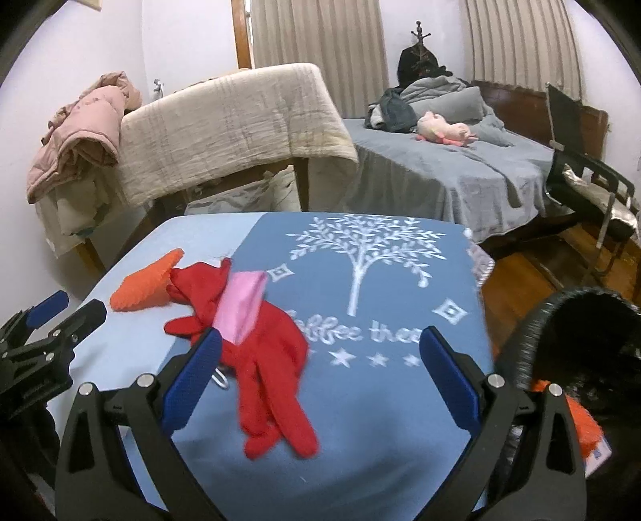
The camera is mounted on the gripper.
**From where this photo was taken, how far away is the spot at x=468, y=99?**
1041 millimeters

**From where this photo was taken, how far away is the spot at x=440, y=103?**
1161 millimeters

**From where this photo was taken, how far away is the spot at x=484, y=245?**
837 millimeters

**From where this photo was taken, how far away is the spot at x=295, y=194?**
1748 millimeters

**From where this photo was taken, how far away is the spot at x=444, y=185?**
631 millimeters

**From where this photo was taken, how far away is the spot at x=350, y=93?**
2179 millimeters

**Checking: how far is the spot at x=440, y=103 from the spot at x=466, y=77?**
1766 millimeters

